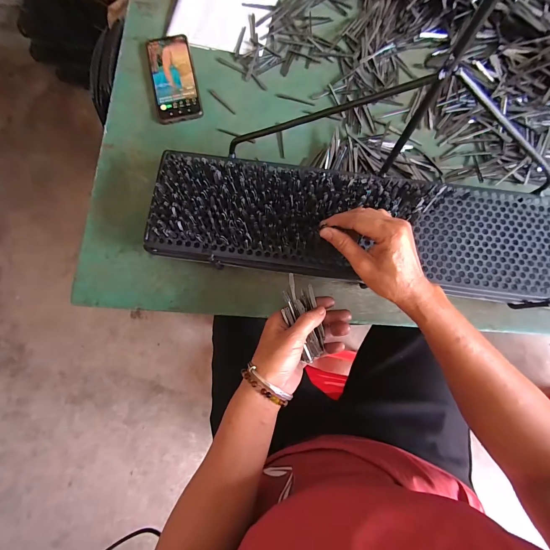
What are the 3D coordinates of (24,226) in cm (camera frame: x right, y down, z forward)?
(-95.8, -18.7, 107.3)

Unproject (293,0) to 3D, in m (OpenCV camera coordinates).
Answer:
(0.035, -0.520, 0.531)

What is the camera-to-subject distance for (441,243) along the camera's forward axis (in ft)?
1.210

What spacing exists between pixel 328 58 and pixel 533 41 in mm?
345

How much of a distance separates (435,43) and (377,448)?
26.61 inches

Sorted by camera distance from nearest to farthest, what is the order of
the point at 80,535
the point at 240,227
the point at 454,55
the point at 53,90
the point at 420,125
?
the point at 454,55 → the point at 240,227 → the point at 420,125 → the point at 80,535 → the point at 53,90

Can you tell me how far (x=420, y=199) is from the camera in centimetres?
36.6

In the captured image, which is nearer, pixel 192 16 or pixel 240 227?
pixel 240 227

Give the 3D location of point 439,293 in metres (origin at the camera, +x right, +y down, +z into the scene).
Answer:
(0.174, 0.019, 0.296)

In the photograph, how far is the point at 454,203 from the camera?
1.242 feet

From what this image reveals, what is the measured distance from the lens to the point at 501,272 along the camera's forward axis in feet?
1.193

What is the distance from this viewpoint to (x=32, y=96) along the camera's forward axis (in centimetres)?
112.1

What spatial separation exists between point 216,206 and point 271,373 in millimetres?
216

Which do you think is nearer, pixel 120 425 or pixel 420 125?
pixel 420 125

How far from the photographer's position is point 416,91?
485 mm

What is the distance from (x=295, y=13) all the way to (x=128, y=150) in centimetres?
40.2

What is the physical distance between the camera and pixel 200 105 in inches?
19.10

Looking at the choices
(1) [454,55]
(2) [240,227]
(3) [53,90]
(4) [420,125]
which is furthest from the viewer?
(3) [53,90]

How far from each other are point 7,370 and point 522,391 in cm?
140.2

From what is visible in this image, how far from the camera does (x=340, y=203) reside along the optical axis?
36.2 centimetres

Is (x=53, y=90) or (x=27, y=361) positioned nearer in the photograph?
(x=27, y=361)

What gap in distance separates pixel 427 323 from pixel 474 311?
0.198 meters

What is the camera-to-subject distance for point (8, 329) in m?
1.011
